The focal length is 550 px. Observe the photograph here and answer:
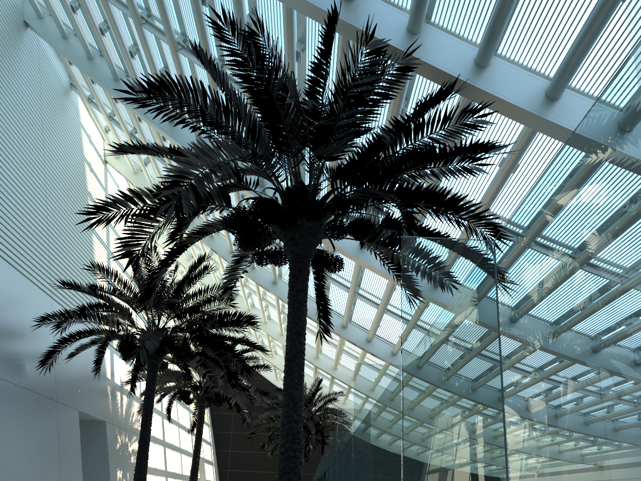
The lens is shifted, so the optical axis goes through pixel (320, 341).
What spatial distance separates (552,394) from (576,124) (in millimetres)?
5678

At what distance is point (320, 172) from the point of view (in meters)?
6.33

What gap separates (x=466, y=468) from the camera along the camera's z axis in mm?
2616

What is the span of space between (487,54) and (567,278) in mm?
5648

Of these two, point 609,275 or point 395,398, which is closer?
point 609,275

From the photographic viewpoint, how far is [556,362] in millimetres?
2149

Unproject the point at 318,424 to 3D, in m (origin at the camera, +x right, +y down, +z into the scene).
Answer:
(-0.10, 3.74, 24.66)

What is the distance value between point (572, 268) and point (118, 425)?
1631cm

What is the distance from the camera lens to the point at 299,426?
5998mm

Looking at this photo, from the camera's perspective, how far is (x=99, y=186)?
61.7 feet

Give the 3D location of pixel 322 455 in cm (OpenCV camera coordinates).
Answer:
(5, 344, 1657)

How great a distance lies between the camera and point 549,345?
222 cm

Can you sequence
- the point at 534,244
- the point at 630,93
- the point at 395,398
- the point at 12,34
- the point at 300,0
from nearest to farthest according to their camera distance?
the point at 630,93 → the point at 534,244 → the point at 395,398 → the point at 300,0 → the point at 12,34

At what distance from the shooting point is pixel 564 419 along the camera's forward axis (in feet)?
6.74

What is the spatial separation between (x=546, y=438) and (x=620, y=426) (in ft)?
1.74

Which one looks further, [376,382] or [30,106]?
[30,106]

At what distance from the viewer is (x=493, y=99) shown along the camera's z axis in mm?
6739

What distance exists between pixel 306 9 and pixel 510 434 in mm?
6672

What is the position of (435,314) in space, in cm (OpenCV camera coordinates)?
(60, -14, 283)

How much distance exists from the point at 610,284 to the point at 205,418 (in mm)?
33610

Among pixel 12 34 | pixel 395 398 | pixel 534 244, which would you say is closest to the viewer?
pixel 534 244

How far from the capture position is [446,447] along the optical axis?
2642 millimetres
